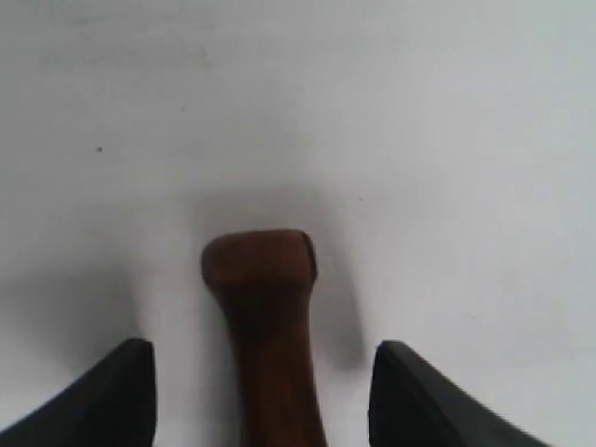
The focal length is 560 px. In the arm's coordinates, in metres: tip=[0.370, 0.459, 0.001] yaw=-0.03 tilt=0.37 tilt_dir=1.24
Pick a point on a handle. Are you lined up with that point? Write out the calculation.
Handle: at (259, 274)
Going straight down, the gripper lands at: (264, 410)
Error right in the image ≈ -0.002 m
Error up in the image ≈ 0.029 m
Image right, in the arm's axes = (cos(yaw), sin(yaw)) = (cos(-0.03), sin(-0.03)) = (1.000, -0.030)
Image up, in the arm's axes = (-sin(yaw), cos(yaw)) = (0.030, 1.000)
Move = error right × image right + error up × image up = -0.002 × (1.000, -0.030) + 0.029 × (0.030, 1.000) = (-0.001, 0.029) m
Target = tip + move = (0.370, 0.459) + (-0.001, 0.029) = (0.369, 0.488) m
Length of the move = √((-0.001)² + 0.029²) = 0.029 m
Lined up (within 0.02 m)? 0.029 ≥ 0.02, so no
